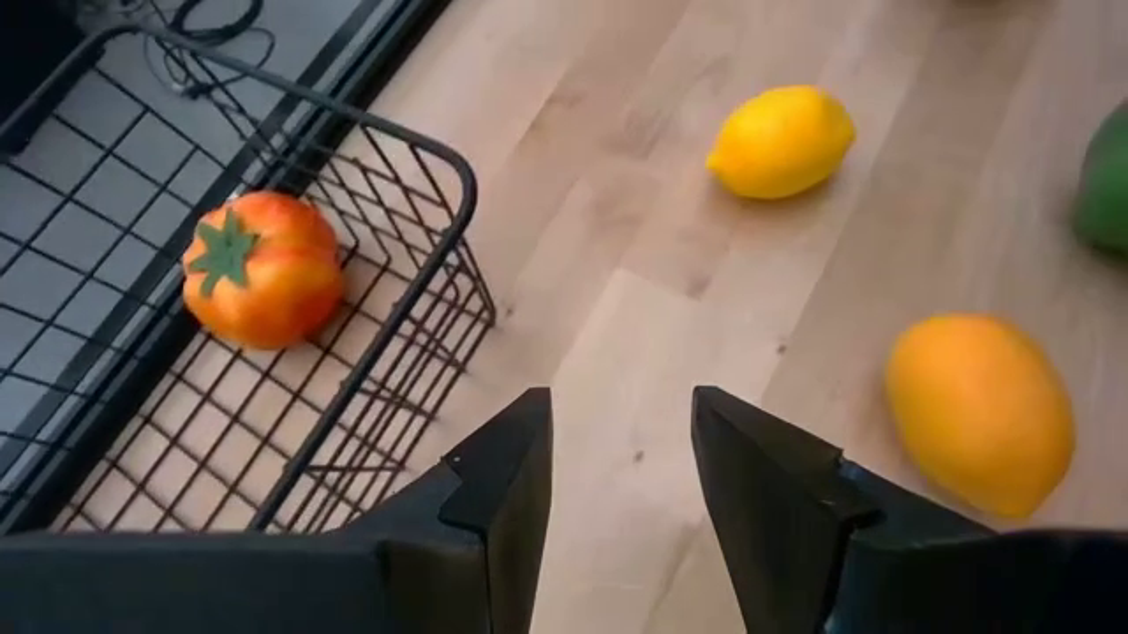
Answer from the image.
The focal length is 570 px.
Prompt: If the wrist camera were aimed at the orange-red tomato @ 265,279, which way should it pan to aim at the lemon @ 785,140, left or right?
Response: right

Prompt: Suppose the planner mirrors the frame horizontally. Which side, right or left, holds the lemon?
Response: left

